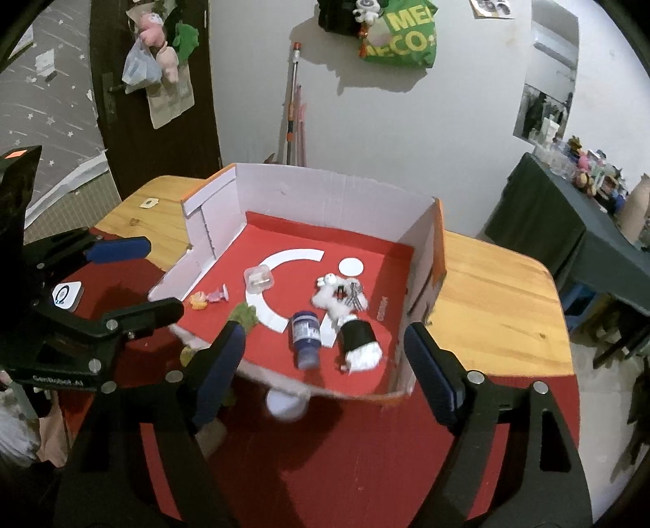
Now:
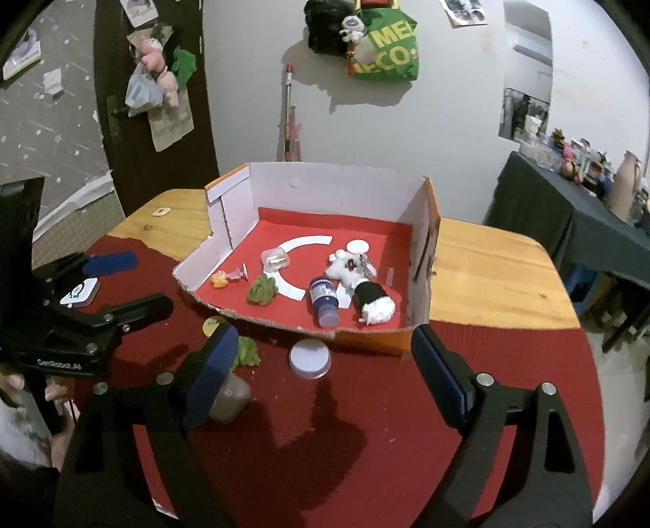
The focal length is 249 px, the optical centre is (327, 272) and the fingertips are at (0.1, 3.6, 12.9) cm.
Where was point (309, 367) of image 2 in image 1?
[285, 413]
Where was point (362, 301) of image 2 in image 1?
[347, 346]
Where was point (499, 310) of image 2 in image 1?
[495, 353]
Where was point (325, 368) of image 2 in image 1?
[301, 415]
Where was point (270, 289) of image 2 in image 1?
[249, 320]
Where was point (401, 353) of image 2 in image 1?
[382, 405]
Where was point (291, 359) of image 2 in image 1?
[267, 403]
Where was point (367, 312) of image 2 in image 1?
[350, 362]
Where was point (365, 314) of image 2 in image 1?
[348, 363]
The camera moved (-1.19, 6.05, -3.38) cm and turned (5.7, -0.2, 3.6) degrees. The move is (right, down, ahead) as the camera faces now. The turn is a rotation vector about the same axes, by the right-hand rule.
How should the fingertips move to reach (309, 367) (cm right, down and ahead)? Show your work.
In image 1: (285, 413)
Lens distortion: too large to triangulate
Depth ≈ 21.4 cm
Right of the camera ≈ -1.6 cm
Down from the camera ≈ 8.6 cm
From the fingertips = (right, down, depth) - fingertips = (-1.6, 8.6, 21.4) - (0.1, 3.6, 12.9) = (-1.7, 5.0, 8.5) cm
Is that point where the fingertips would close? no
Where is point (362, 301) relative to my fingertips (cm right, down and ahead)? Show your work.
In image 1: (347, 346)
Lens distortion: small
With the camera's turn undone = (347, 346) rotated by (-5.7, 0.2, -3.6) degrees = (354, 372)
Parallax in y = 372 - 301 = 71 px
Pixels from centre = 372 - 272 = 100 px
Depth = (focal length × move down - pixels from centre × move ahead) / parallax = (249 × 6.05 - 100 × (-3.38)) / 71 = (1506.45 - (-338)) / 71 = 1844.45 / 71 = 26.0 cm
Right of the camera = (x - centre x) × depth / focal length = (362 - 327) × 26.0 / 249 = 3.7 cm
Down from the camera = (y - centre y) × depth / focal length = (301 - 272) × 26.0 / 249 = 3.0 cm
From the fingertips = (right, down, depth) - fingertips = (3.7, 3.0, 26.0) - (0.1, 3.6, 12.9) = (3.6, -0.6, 13.1) cm
Is that point where the fingertips would close? no
